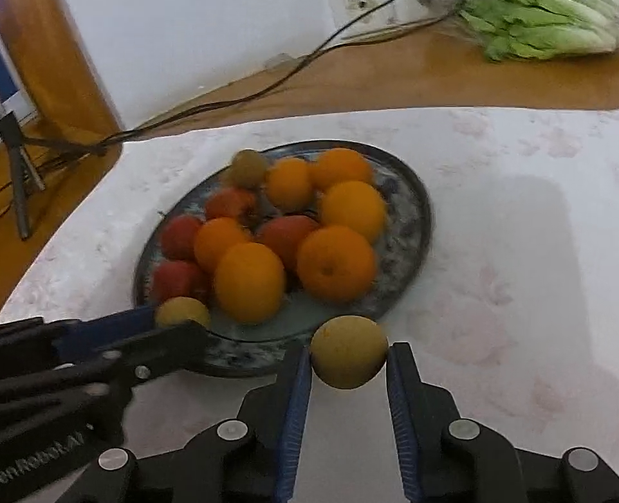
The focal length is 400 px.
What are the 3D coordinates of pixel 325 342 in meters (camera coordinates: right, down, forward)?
(0.005, 0.028, 0.120)

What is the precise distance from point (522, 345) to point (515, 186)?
10.7cm

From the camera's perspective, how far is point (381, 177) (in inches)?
9.23

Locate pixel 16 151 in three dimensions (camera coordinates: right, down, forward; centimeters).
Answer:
(-37.1, -12.3, 38.7)

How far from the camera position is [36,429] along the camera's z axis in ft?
0.246

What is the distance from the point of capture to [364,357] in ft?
0.380

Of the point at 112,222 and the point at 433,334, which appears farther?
the point at 112,222

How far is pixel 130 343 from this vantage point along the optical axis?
0.136 m

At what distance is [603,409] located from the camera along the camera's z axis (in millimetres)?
116

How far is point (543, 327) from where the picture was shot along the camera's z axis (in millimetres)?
150

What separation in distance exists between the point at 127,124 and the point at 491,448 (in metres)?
0.570

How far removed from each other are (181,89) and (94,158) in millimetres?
153

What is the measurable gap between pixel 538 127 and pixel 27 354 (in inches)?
13.22

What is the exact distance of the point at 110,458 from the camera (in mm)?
69

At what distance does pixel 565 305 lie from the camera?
152 mm

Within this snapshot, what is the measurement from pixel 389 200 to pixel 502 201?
0.066m

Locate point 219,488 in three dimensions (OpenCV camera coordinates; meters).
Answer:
(-0.017, 0.043, 0.062)

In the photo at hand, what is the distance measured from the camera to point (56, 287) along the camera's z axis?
279 mm

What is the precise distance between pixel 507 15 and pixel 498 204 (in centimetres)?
29.7

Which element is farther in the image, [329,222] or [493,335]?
[329,222]

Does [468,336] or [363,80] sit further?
[363,80]

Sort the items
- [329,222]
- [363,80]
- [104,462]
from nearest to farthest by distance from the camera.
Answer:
[104,462], [329,222], [363,80]

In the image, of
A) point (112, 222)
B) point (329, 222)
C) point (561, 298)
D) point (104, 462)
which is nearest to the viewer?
point (104, 462)
